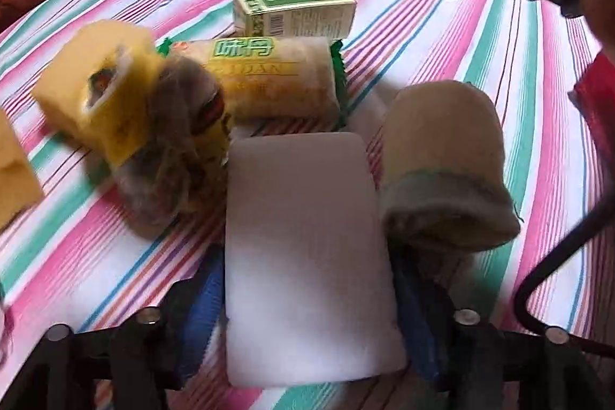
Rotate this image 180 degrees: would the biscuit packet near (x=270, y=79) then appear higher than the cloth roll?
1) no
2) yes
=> 1) no
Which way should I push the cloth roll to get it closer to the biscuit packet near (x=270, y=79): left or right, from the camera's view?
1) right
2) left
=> 2) left
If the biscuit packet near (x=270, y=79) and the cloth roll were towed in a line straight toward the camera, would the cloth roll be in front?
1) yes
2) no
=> 1) yes
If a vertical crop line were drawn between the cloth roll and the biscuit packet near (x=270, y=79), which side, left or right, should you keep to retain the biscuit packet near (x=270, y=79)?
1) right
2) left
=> 2) left
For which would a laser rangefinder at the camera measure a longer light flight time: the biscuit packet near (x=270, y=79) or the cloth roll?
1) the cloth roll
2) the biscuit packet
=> 2) the biscuit packet
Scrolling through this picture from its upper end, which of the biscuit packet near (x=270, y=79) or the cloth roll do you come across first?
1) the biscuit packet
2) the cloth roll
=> 1) the biscuit packet
